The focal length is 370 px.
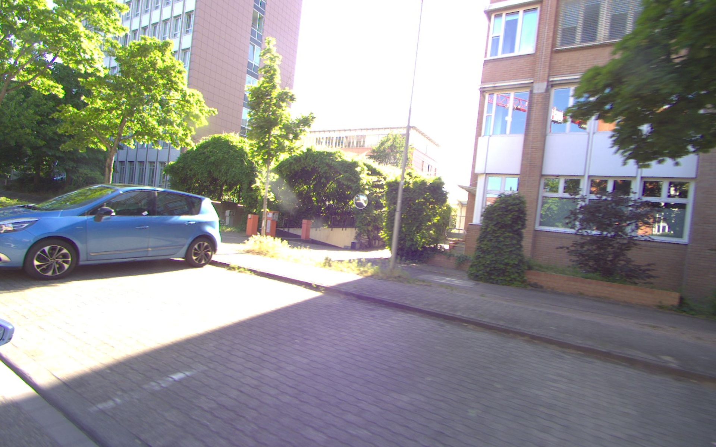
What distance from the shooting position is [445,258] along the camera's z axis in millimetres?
13706

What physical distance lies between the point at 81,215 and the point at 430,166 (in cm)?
5494

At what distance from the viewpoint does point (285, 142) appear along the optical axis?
11.6 metres

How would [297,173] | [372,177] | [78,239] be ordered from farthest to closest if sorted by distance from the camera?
[297,173]
[372,177]
[78,239]

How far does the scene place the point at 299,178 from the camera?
24264 millimetres

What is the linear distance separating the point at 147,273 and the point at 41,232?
1889mm

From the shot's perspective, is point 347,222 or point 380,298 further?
point 347,222

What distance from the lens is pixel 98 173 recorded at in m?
28.9

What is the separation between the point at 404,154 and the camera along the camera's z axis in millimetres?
9043

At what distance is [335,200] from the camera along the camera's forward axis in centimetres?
2860

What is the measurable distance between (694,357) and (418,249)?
30.9ft

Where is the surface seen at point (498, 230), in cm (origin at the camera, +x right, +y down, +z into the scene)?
(387, -10, 1031)

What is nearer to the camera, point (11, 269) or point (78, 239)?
point (11, 269)

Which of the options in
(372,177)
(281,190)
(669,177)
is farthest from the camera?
(281,190)

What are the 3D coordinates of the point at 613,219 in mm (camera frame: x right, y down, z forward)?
(7210, -377, 10456)

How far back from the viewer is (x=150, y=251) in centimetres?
717

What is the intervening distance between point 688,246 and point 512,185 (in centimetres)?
716

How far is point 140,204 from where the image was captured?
23.7 feet

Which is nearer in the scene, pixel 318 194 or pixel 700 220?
pixel 700 220

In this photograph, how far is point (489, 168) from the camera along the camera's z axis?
16.0 meters

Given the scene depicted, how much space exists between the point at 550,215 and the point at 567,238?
1.17m

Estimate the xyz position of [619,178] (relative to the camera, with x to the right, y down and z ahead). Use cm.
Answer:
(972, -197, 1376)

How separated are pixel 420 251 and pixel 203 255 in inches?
325
